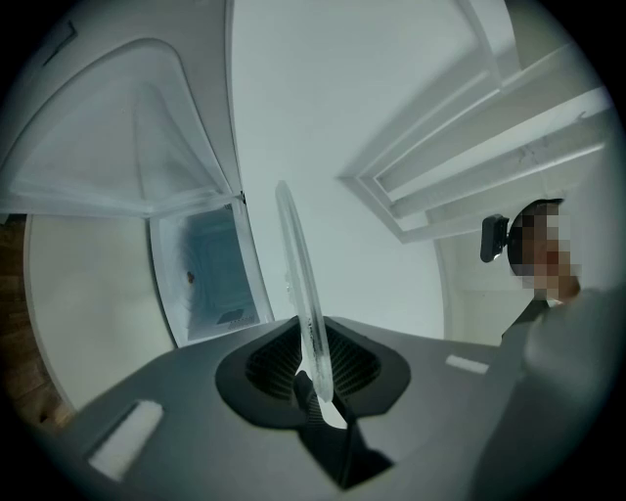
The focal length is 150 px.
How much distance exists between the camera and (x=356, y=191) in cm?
87.9

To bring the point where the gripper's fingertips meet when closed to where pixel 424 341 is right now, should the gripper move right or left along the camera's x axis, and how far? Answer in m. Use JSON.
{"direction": "right", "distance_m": 0.052}

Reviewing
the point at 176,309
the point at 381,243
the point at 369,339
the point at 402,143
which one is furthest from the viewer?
the point at 381,243

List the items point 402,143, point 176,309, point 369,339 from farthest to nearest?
1. point 402,143
2. point 176,309
3. point 369,339

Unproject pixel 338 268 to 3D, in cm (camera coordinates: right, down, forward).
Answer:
(14.9, 10.7, 74.4)

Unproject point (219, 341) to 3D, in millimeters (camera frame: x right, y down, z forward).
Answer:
(-51, 54, 69)

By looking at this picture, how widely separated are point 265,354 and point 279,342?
1.4 cm

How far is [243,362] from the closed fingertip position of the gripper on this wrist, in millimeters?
67

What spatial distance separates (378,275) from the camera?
2.719 ft

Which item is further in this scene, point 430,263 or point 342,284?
point 430,263

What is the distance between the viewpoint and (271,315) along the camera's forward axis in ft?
0.98

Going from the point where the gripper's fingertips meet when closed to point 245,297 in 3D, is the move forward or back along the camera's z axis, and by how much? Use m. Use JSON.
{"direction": "forward", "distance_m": 0.389}

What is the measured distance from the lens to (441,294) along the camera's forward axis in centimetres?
108.1

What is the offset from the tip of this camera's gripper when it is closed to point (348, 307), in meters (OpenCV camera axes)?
(0.195, 0.260, 0.618)

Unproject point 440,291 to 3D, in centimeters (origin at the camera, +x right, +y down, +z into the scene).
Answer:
(120.6, 40.0, 107.8)

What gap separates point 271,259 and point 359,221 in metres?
0.55

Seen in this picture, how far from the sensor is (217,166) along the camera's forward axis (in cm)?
13.7

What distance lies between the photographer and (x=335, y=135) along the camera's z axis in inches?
19.43

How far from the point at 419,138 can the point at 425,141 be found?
8.0 centimetres

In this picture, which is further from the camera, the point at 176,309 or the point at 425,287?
the point at 425,287

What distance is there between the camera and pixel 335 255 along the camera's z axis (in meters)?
0.75

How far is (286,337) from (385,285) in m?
0.91

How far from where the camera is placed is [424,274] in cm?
100.8

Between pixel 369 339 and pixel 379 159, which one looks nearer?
pixel 369 339

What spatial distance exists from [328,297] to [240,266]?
430 millimetres

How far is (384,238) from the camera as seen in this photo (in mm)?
898

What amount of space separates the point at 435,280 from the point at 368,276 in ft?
2.73
